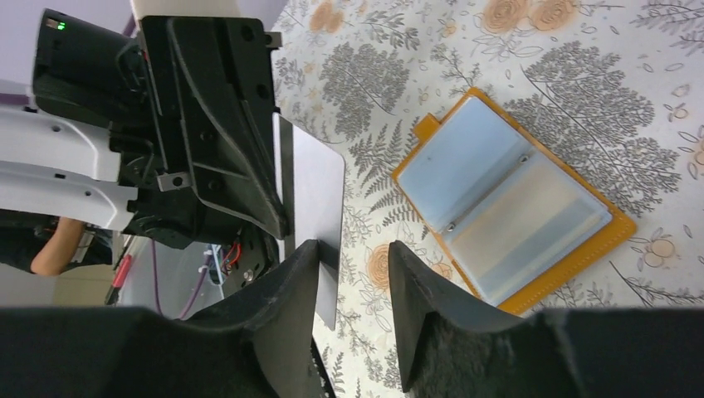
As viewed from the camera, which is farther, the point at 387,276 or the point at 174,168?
the point at 387,276

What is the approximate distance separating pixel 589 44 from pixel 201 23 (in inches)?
9.68

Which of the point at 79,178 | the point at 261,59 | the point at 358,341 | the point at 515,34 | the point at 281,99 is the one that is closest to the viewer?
the point at 261,59

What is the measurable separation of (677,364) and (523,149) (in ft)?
0.79

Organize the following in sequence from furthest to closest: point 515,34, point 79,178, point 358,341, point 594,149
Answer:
point 79,178, point 358,341, point 515,34, point 594,149

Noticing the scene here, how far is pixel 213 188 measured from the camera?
0.705 feet

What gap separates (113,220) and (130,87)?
195mm

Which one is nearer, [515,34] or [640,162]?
[640,162]

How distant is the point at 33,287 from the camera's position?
6.303 ft

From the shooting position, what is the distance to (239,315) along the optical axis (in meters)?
0.07

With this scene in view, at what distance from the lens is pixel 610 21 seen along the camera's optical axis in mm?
235

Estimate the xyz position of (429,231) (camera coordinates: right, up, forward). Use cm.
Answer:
(6.1, -2.4, 29.6)

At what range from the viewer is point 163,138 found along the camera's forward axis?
211 mm

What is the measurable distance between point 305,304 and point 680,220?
207 millimetres

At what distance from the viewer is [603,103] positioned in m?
0.23

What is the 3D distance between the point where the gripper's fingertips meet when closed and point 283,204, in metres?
0.04

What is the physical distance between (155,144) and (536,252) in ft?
0.97

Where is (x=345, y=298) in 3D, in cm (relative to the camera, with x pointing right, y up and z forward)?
(-0.9, -9.2, 34.4)

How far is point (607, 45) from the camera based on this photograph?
0.767ft

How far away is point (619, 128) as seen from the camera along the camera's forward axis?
8.61 inches

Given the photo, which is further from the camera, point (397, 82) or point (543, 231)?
point (397, 82)

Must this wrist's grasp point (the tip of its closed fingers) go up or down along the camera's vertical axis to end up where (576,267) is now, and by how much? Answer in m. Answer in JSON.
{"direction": "down", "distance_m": 0.020}

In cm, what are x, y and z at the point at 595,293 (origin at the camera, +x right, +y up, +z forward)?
(14.1, -5.3, 20.9)

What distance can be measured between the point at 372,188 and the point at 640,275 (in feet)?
0.71

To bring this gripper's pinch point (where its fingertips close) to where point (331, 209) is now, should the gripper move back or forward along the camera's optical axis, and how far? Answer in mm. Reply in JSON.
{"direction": "back", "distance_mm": 18}

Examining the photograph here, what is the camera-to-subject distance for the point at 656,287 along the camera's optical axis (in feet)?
0.63

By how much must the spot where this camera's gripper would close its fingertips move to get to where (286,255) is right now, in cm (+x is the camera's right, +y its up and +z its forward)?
(-3.5, -0.9, 3.6)
